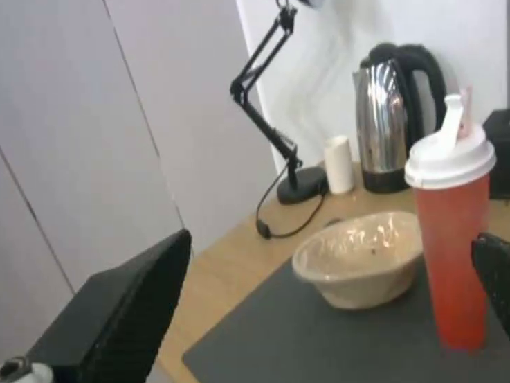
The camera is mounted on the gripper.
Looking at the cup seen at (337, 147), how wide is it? 6 cm.
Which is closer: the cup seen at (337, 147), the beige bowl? The beige bowl.
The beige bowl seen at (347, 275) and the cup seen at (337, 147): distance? 41 cm.
